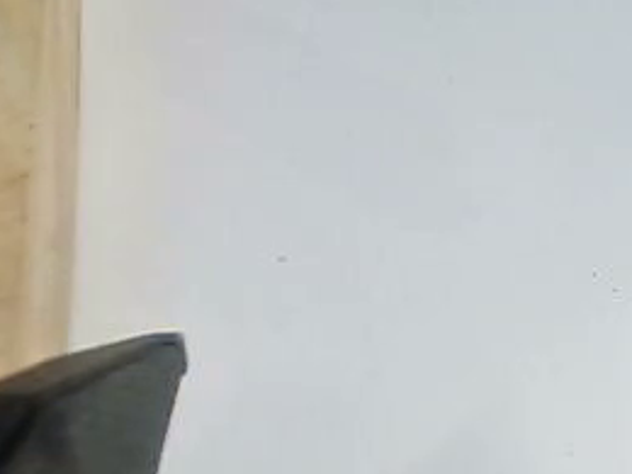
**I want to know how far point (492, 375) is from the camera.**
Point (492, 375) sits 6.2 in from the camera.

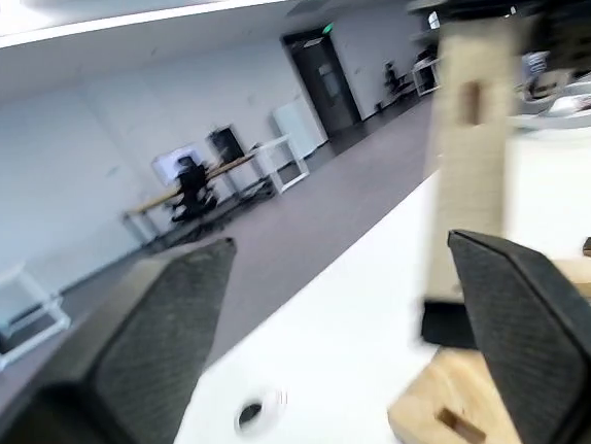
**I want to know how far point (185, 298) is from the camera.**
Point (185, 298) sits 2.9 in from the camera.

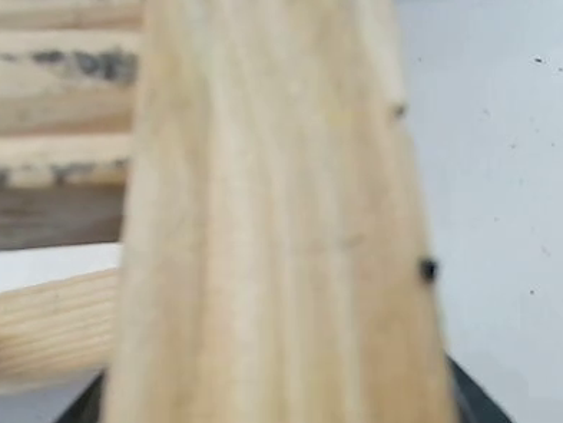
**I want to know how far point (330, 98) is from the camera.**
Point (330, 98) sits 2.8 in from the camera.

